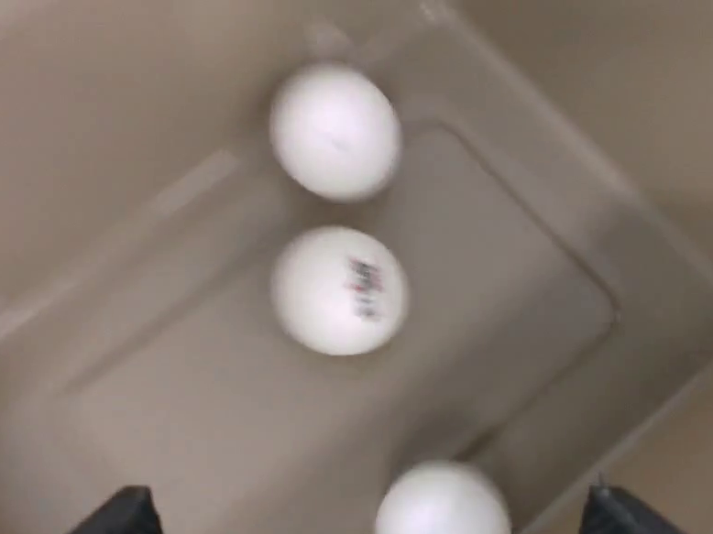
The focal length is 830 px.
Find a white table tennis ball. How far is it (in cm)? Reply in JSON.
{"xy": [340, 285], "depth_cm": 23.6}
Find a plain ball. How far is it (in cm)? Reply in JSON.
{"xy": [442, 523], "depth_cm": 23.1}
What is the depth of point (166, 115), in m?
0.249
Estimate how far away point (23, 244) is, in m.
0.246
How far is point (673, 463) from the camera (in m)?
0.243
